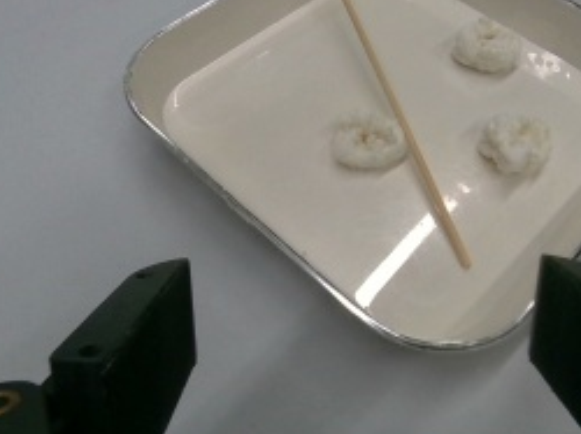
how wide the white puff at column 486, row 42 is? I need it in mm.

Around 24 millimeters

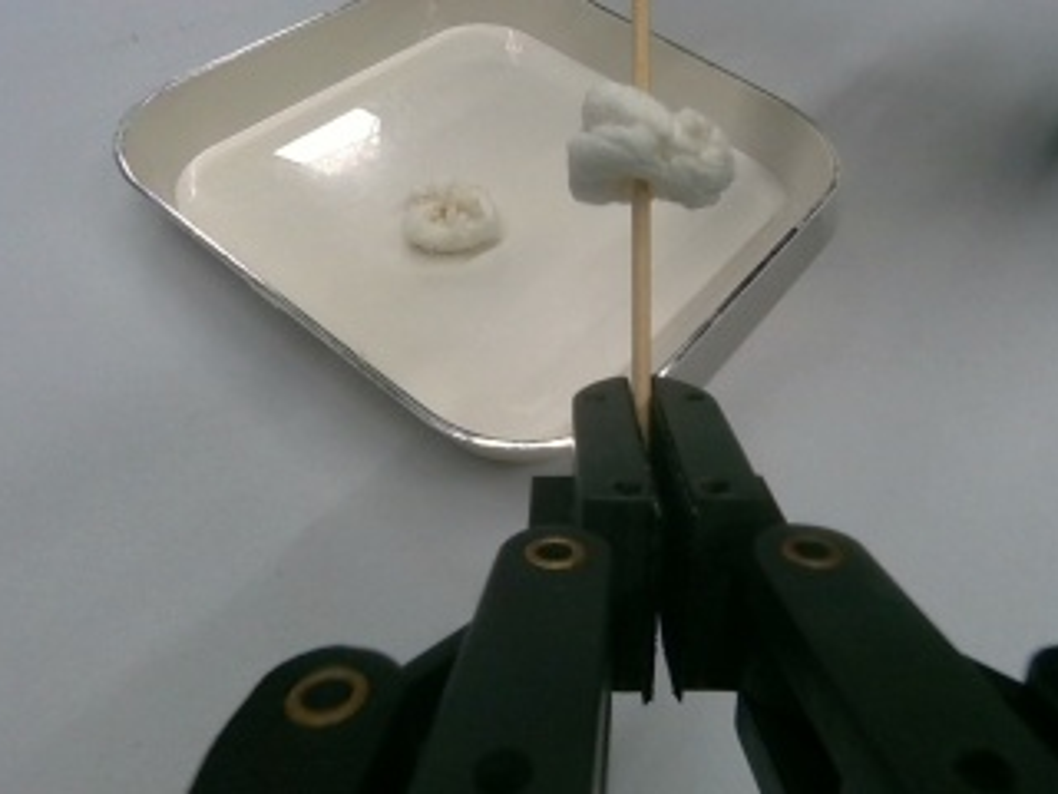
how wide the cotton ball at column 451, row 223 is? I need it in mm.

Around 23 millimeters

